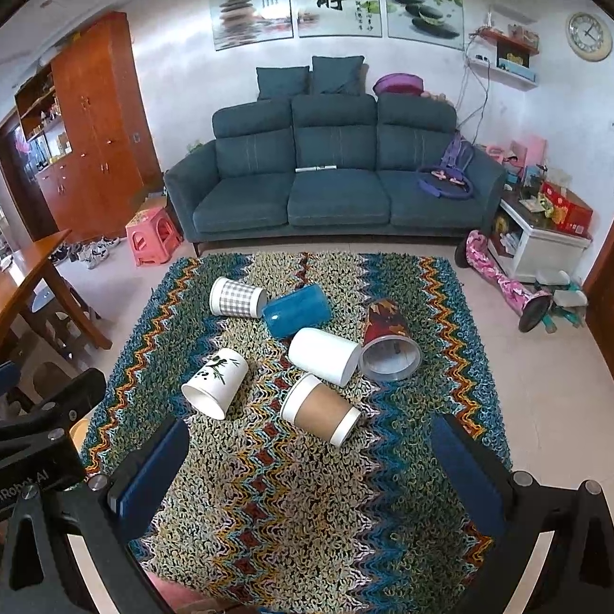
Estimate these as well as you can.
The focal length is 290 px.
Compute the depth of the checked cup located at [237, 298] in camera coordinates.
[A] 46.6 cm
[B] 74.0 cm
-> [A] 46.6 cm
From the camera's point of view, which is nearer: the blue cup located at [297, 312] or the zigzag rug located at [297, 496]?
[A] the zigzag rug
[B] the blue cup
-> [A] the zigzag rug
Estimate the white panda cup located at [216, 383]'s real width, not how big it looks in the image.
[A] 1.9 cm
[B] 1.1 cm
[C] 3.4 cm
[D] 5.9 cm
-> [D] 5.9 cm
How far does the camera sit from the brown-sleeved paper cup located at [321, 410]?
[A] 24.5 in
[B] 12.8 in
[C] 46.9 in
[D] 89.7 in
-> [B] 12.8 in
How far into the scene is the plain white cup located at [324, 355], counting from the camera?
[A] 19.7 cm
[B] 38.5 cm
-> [B] 38.5 cm
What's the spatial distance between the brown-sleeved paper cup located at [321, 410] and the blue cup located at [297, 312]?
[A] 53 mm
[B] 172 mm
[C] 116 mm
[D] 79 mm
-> [B] 172 mm
